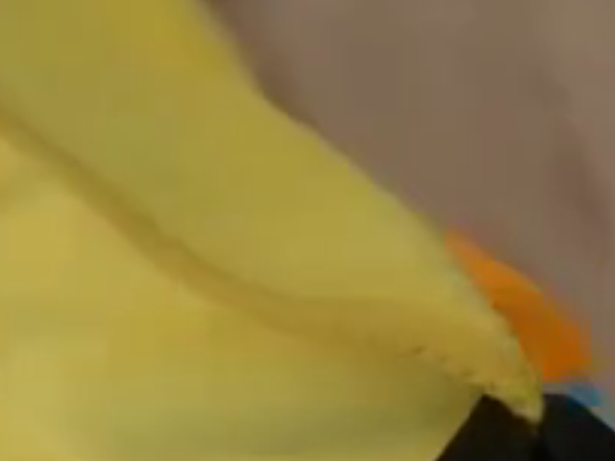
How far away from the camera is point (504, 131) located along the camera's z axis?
34.9 centimetres

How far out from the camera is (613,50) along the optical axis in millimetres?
353

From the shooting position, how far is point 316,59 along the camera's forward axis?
0.36 m

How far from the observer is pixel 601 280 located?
0.33 metres

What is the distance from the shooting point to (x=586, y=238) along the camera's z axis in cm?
33.5

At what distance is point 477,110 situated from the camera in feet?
1.16

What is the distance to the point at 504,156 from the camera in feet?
1.14

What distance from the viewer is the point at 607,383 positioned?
32.0cm

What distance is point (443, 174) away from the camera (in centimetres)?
34.7
